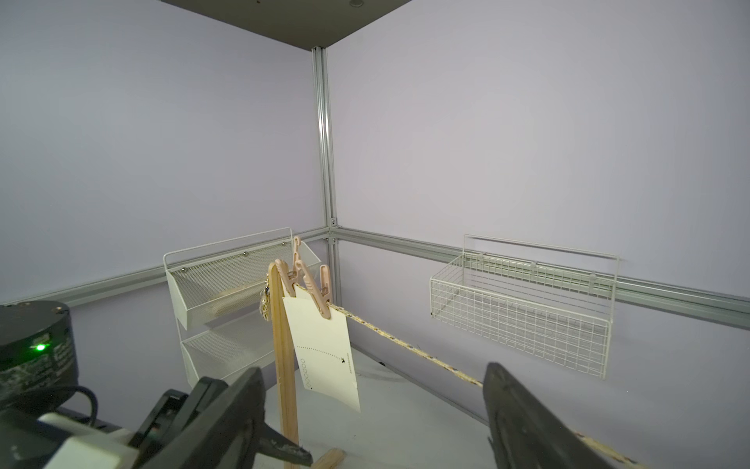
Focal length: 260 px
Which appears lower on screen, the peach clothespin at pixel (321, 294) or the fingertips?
In the photo, the fingertips appear lower than the peach clothespin at pixel (321, 294).
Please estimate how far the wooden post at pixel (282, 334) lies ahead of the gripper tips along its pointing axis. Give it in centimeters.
24.7 cm or so.
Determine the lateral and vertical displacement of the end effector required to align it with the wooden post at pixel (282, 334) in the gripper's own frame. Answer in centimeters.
In the tool frame, pointing the fingers straight at the wooden post at pixel (282, 334) calls for a shift of 14.5 cm left and 24.5 cm down.
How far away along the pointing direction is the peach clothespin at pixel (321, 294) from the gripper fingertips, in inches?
7.2 in.
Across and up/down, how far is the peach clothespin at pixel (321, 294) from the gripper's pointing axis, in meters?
The gripper should go 0.060 m left and 0.115 m down.
